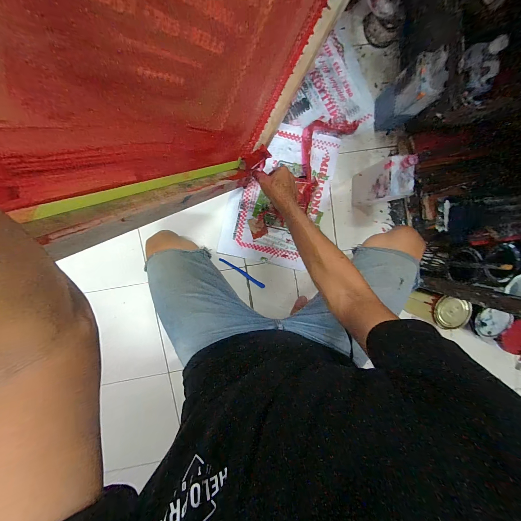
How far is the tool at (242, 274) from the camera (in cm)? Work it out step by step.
Edges: (220, 258), (264, 288)
True span across the view ≈ 17.1 cm
Span in the image = √((264 - 220)² + (288 - 258)²) = 53 px
Focal length ≈ 240 px
Depth = focal length · true span / span in the image = 240 · 17.1 / 53 = 77.4 cm
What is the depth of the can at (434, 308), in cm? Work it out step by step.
Edges: (406, 303), (470, 318)
True span across the view ≈ 19.9 cm
Span in the image = √((470 - 406)² + (318 - 303)²) = 66 px
Depth = focal length · true span / span in the image = 240 · 19.9 / 66 = 72.4 cm
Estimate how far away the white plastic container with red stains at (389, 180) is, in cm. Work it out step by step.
Edges: (351, 186), (414, 173)
True span across the view ≈ 17.5 cm
Span in the image = √((414 - 351)² + (186 - 173)²) = 64 px
Depth = focal length · true span / span in the image = 240 · 17.5 / 64 = 65.6 cm
